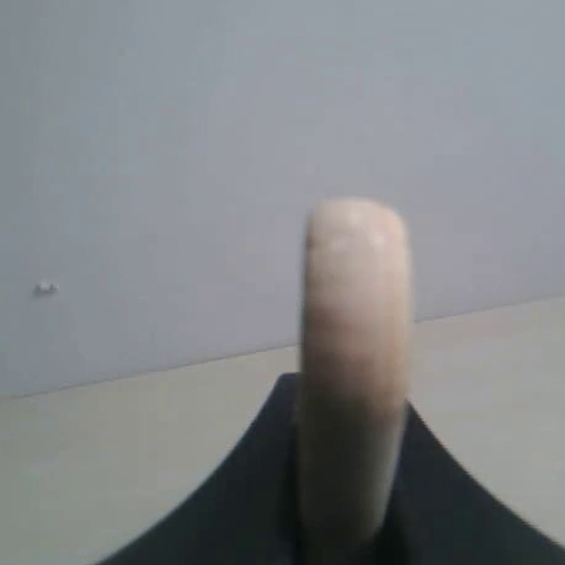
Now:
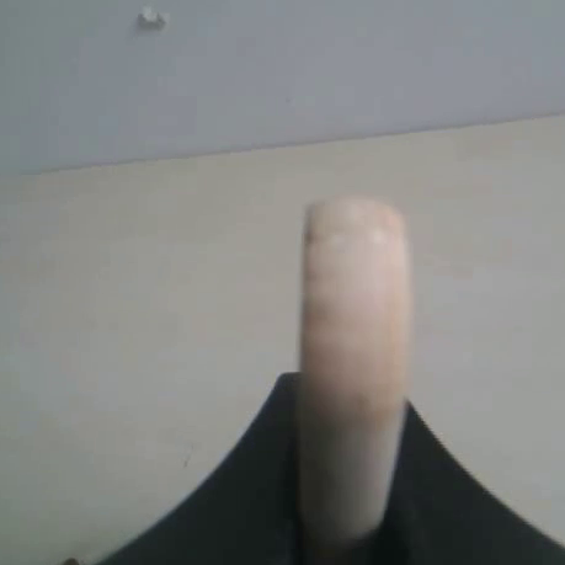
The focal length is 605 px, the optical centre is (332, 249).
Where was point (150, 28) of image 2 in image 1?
[44, 294]
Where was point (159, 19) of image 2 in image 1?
[52, 287]
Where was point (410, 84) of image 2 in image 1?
[242, 321]
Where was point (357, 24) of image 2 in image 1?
[198, 283]
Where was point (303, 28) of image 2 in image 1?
[160, 288]
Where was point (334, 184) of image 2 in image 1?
[186, 401]
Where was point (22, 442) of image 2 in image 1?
out of view
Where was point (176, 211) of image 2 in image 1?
[59, 434]
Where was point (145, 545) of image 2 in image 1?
on the gripper
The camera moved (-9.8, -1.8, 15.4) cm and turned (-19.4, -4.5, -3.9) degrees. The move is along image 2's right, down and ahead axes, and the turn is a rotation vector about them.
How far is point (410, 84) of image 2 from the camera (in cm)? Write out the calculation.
In image 1: (242, 321)
Lens distortion: small
Corrected for the turn = (242, 321) rotated by (19.4, 4.5, 3.9) degrees = (292, 109)
Disparity in x = 292 - 410 = -118 px
Pixels from centre = 292 - 332 = -40 px
Depth = (focal length * move right - pixels from centre * move ahead) / disparity = (605 * (-9.8) - (-40) * 15.4) / (-118) = (-5929 - (-616)) / (-118) = -5313 / (-118) = 45.0 cm
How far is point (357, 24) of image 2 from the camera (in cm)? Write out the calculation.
In image 1: (198, 283)
Lens distortion: small
Corrected for the turn = (198, 283) rotated by (19.4, 4.5, 3.9) degrees = (248, 66)
Disparity in x = 248 - 357 = -109 px
Pixels from centre = 248 - 332 = -84 px
Depth = (focal length * move right - pixels from centre * move ahead) / disparity = (605 * (-9.8) - (-84) * 15.4) / (-109) = (-5929 - (-1293.6)) / (-109) = -4635.4 / (-109) = 42.5 cm
